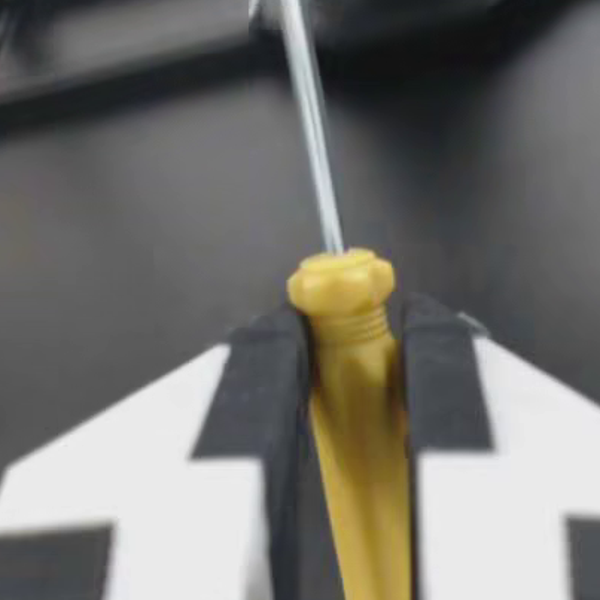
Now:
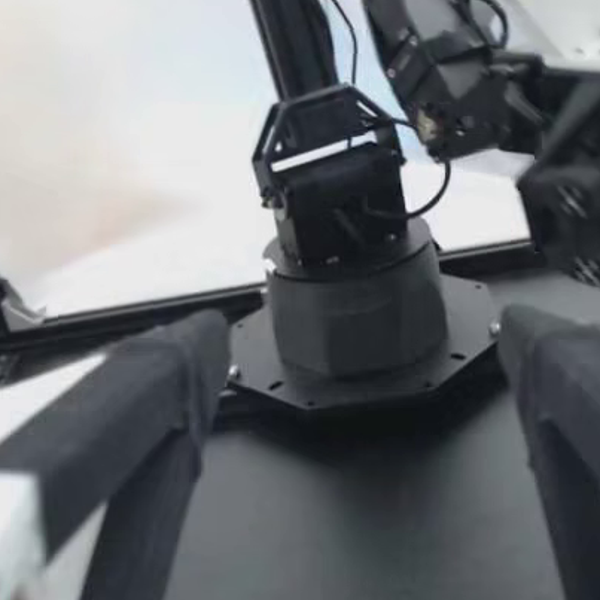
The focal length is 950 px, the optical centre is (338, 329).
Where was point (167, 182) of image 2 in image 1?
out of view
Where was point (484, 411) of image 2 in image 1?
[548, 32]
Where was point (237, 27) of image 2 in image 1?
out of view
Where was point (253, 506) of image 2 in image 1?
[290, 154]
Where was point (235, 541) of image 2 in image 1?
[273, 190]
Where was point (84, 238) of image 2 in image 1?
out of view
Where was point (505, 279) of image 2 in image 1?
out of view
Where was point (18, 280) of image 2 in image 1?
out of view
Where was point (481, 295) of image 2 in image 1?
out of view
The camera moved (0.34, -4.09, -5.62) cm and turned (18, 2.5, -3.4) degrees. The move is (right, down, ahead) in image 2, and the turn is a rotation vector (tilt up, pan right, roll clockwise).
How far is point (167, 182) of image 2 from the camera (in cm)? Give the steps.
Match in image 1: out of view, so can't triangulate
Estimated depth ≈ 85.9 cm
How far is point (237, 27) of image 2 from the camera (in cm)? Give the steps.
Match in image 1: out of view, so can't triangulate
Estimated depth ≈ 80.9 cm
